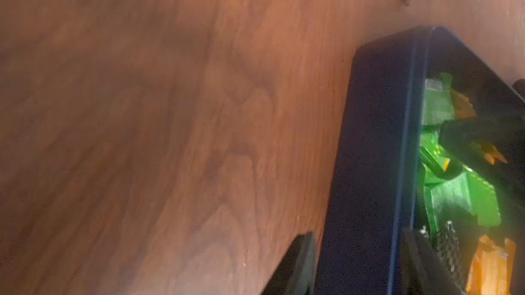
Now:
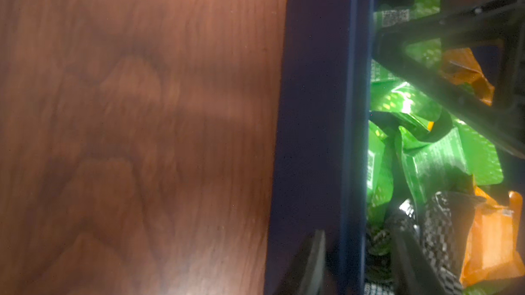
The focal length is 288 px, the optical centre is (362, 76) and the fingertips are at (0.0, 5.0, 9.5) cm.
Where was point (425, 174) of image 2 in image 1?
[439, 206]
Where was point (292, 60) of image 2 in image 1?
[353, 99]
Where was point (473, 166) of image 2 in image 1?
[477, 208]
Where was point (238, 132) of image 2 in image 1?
[313, 147]
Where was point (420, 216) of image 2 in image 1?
[433, 241]
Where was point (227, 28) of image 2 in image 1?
[313, 73]
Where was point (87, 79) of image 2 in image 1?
[236, 100]
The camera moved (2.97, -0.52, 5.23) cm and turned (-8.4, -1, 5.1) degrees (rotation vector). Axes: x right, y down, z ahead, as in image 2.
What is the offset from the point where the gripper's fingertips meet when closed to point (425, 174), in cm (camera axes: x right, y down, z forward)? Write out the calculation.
Match in image 1: (439, 206)
Lens distortion: small
Without the rotation = (439, 206) rotated by (8.4, 1, -5.1) degrees = (449, 151)
Disparity in x = 449 − 425 = 24 px
Pixels from centre = 449 − 362 = 87 px
Depth = (focal length × move right − pixels from centre × move ahead) / disparity = (288 × 2.97 − 87 × 5.23) / 24 = (855.36 − 455.01) / 24 = 400.35 / 24 = 16.7 cm
Right of the camera ≈ 3.7 cm
Down from the camera ≈ 5.3 cm
Offset = (right, down, depth) − fingertips = (3.7, 5.3, 16.7) − (0.0, 5.0, 9.5) = (3.7, 0.3, 7.2) cm
Between the fingers? no
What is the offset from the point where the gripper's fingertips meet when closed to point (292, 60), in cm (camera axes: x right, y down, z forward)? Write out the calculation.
Match in image 1: (353, 99)
Lens distortion: small
Without the rotation = (353, 99) rotated by (8.4, 1, -5.1) degrees = (358, 57)
Disparity in x = 358 − 292 = 66 px
Pixels from centre = 358 − 362 = -4 px
Depth = (focal length × move right − pixels from centre × move ahead) / disparity = (288 × 2.97 − (-4) × 5.23) / 66 = (855.36 − (-20.92)) / 66 = 876.28 / 66 = 13.3 cm
Right of the camera = (x − centre x) × depth / focal length = (292 − 362) × 13.3 / 288 = -3.2 cm
Down from the camera = (y − centre y) × depth / focal length = (60 − 76) × 13.3 / 288 = -0.7 cm
Offset = (right, down, depth) − fingertips = (-3.2, -0.7, 13.3) − (0.0, 5.0, 9.5) = (-3.2, -5.7, 3.8) cm
Between the fingers? no
